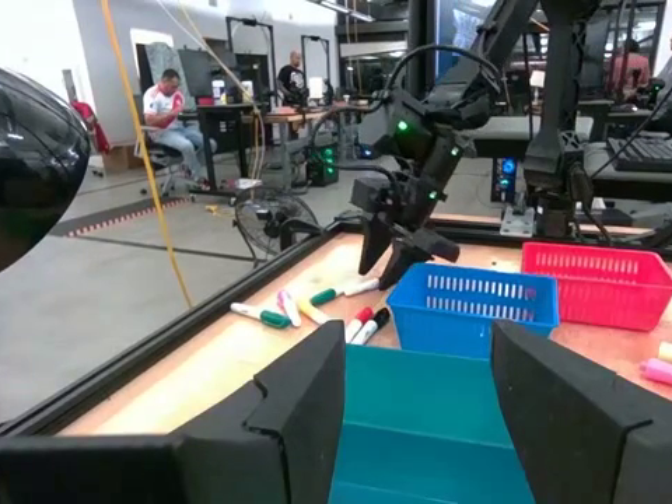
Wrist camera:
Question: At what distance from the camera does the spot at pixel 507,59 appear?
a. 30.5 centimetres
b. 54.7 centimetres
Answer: b.

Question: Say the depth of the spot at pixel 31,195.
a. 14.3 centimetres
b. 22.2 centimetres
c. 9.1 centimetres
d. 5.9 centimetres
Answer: b.

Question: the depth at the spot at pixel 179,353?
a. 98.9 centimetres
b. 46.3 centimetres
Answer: b.

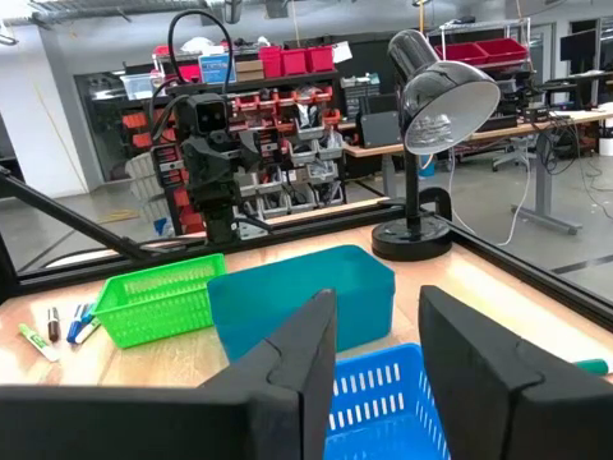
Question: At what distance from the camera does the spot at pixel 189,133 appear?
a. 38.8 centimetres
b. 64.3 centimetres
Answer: b.

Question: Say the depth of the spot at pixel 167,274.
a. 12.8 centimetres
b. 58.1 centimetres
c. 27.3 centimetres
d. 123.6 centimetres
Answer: b.

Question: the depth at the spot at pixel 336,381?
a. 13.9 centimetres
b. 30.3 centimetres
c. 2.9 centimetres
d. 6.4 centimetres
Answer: b.

